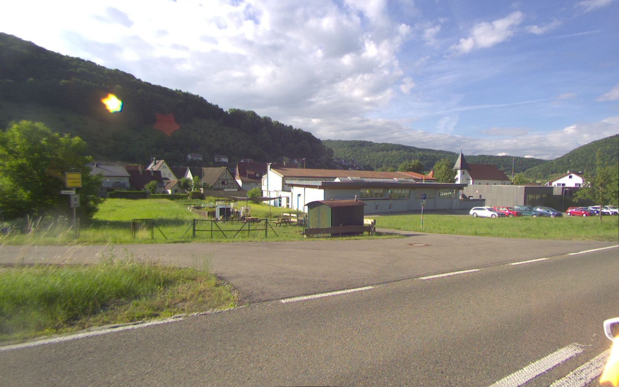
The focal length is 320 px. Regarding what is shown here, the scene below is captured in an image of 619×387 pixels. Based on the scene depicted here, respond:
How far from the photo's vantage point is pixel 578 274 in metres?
6.27

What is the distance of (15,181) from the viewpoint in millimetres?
24839

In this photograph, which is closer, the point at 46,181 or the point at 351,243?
the point at 351,243

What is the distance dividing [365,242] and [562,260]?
19.2ft

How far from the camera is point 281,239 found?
1290cm

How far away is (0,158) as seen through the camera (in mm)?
26145

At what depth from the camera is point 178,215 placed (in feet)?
108

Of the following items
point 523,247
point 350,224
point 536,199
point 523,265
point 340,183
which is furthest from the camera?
point 536,199

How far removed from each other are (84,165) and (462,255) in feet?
105

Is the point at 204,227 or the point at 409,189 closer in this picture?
the point at 204,227

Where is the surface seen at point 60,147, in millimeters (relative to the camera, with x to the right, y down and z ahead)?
(-24002, -4438, 30331)

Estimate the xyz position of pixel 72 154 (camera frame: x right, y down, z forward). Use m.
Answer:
(-22.69, -3.73, 30.07)

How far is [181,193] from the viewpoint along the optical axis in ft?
246

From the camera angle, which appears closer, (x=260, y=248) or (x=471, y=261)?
(x=471, y=261)

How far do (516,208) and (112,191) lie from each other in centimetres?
7582

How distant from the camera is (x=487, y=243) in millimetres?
11295

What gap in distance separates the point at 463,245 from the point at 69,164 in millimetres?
32118

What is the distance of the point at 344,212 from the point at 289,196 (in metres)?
42.6

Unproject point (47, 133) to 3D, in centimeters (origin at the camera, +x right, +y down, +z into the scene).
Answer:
(-2319, -521, 2787)

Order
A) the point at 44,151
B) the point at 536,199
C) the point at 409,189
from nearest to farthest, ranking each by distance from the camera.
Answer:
the point at 44,151 < the point at 409,189 < the point at 536,199

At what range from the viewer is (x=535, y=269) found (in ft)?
22.2

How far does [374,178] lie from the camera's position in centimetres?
6035

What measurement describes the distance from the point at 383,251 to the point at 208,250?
17.8 feet
